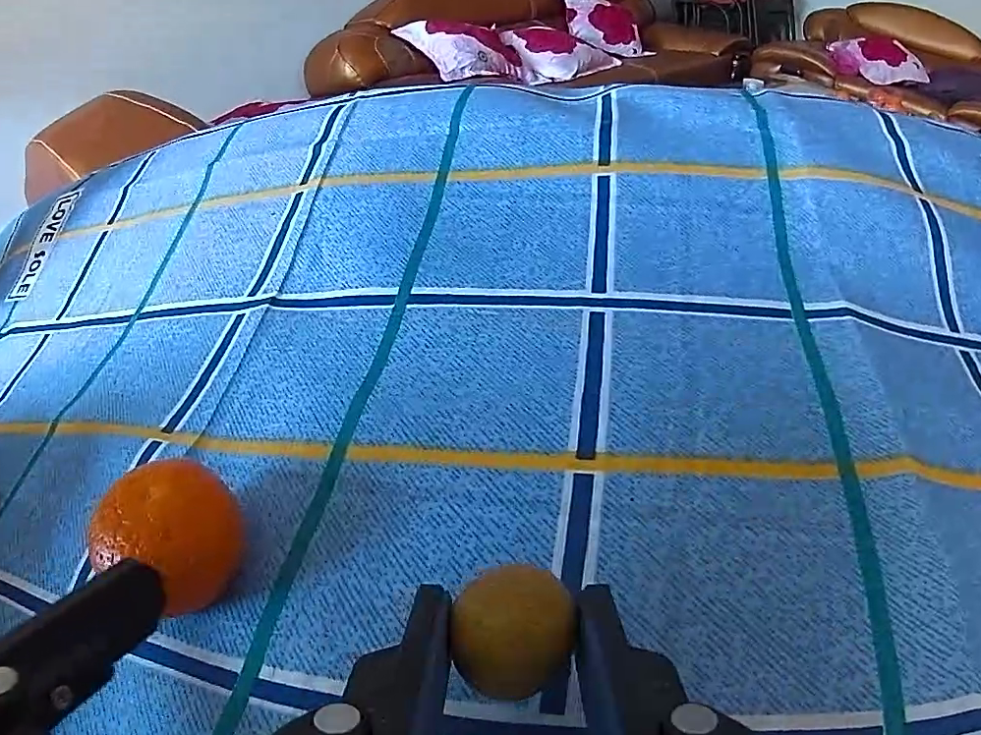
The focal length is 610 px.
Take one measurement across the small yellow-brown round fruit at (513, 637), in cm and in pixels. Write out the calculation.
Physical size ≈ 2.7 cm
Edge pixels: (513, 563), (513, 702)
Apparent size = 702 − 563 = 139 px
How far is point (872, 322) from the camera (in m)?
0.199
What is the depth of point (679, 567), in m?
0.144
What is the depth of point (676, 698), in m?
0.081
